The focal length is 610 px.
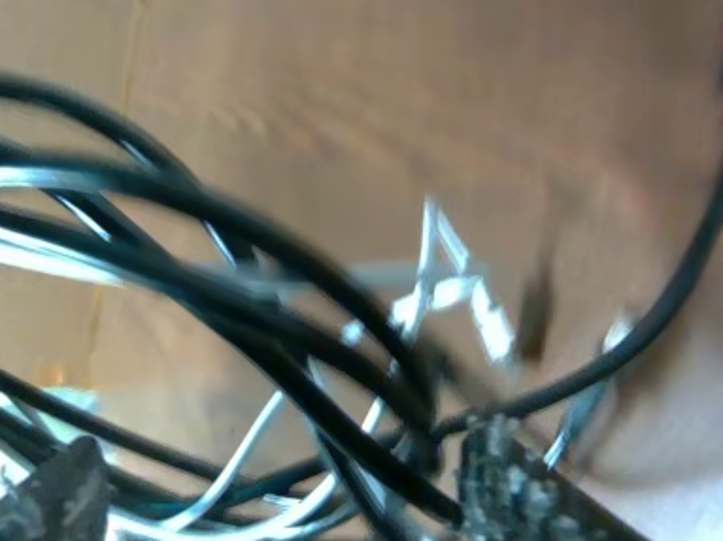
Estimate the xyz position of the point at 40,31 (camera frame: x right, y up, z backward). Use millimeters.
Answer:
(-422, 317, -749)

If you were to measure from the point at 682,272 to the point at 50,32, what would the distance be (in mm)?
824

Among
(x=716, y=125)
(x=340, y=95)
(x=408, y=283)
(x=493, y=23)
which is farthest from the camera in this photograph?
(x=340, y=95)

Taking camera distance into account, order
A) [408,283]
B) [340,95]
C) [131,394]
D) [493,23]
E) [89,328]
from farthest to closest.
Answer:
[89,328] → [131,394] → [340,95] → [408,283] → [493,23]

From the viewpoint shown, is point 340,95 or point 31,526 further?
point 340,95

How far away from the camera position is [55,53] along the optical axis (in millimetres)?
768

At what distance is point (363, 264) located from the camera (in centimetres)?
31.1

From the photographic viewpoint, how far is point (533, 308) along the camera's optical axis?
0.224 m

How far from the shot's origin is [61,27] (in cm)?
76.3

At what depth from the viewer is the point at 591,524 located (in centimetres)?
6.7

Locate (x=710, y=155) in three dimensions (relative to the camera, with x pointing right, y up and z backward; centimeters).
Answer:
(9.3, 3.1, -18.0)

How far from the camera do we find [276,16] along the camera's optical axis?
422mm

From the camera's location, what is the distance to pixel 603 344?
0.201m

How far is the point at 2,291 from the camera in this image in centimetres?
82.7

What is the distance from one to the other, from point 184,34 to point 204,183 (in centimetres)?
19.8

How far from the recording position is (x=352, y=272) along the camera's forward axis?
31.9cm

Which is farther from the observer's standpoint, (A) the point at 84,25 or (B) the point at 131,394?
(A) the point at 84,25

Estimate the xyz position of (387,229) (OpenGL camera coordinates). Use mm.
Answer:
(11, 20, -297)

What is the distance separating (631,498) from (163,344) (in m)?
0.487

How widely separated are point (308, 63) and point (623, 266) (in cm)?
24.6

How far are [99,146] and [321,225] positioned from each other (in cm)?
61.5

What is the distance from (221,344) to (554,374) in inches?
11.94

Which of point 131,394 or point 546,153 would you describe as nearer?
point 546,153
